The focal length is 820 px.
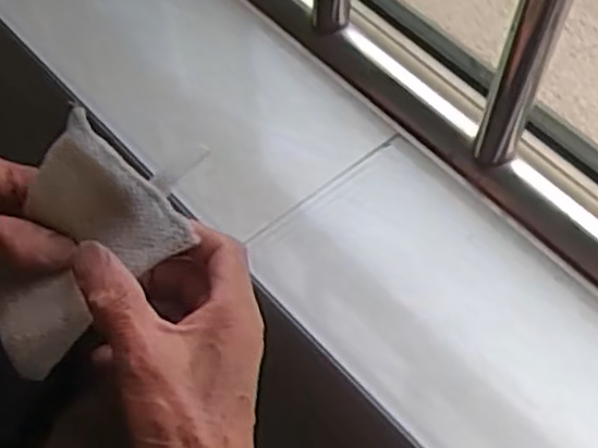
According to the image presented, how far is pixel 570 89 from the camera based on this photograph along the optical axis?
651mm

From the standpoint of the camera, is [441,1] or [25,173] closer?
[25,173]

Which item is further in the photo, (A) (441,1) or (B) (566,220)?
(A) (441,1)

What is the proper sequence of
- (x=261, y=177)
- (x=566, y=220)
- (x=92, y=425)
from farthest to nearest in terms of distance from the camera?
(x=92, y=425), (x=261, y=177), (x=566, y=220)

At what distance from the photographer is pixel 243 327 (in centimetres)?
38.0

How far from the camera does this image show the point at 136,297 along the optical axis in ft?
1.22

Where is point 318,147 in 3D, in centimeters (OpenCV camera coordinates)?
(1.4, -5.5, 59.5)

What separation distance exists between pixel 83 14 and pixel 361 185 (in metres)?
0.32

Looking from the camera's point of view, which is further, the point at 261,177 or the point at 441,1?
the point at 441,1

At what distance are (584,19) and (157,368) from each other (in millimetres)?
531

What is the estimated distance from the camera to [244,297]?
1.282 ft

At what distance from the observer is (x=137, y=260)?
1.336ft

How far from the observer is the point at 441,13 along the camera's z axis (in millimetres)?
688

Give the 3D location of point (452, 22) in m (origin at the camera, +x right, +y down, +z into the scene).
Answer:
(0.128, -0.168, 0.683)

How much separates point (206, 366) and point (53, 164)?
14.4cm

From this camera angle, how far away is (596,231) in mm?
412

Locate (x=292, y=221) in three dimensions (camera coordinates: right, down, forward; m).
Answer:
(-0.004, -0.002, 0.564)

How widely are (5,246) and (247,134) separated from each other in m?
0.23

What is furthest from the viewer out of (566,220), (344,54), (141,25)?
(141,25)

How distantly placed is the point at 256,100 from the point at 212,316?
10.56 inches

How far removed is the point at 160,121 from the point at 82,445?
387mm

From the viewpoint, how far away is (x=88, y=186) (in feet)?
1.41

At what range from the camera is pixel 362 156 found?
0.59 metres
